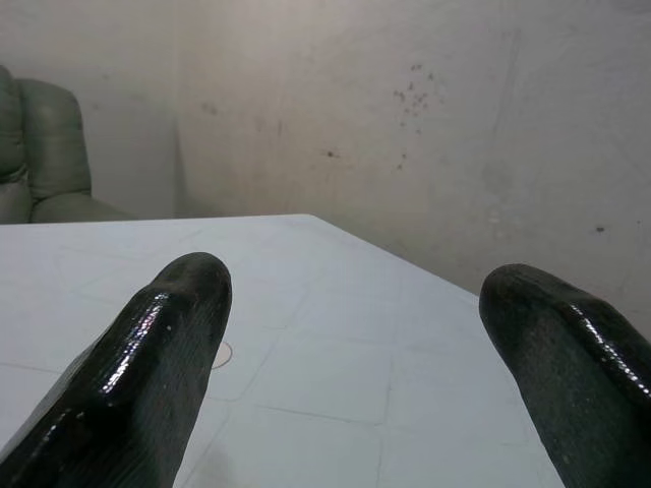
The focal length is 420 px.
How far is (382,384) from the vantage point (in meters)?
0.37

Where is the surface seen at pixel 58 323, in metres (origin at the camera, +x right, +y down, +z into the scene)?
(-0.251, 0.078, 0.381)

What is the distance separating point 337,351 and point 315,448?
4.87 inches

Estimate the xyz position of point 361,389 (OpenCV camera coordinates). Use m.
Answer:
(0.027, 0.128, 0.355)

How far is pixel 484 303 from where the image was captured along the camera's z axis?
3.97 inches

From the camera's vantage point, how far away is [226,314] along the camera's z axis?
10.0 cm

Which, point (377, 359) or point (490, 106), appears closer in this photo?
point (377, 359)

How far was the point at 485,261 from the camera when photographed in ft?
2.37

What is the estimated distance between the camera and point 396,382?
37.1 centimetres

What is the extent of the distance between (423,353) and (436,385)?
0.05m

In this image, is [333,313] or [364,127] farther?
[364,127]

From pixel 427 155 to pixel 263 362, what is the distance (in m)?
0.56

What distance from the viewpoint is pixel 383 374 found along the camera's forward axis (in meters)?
0.38

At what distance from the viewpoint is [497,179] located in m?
0.69

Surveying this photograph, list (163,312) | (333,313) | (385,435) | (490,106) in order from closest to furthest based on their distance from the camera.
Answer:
(163,312) < (385,435) < (333,313) < (490,106)

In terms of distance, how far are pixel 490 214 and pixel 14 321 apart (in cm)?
65.9

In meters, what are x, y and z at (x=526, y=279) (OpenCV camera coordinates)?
(0.041, 0.008, 0.087)

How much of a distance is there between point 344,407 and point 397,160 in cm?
59.6

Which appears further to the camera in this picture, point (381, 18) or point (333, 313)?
point (381, 18)

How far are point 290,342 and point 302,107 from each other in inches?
28.30

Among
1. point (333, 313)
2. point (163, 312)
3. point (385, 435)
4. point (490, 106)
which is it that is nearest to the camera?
point (163, 312)

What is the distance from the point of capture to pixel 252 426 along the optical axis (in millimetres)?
299

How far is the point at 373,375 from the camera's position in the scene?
0.38 m
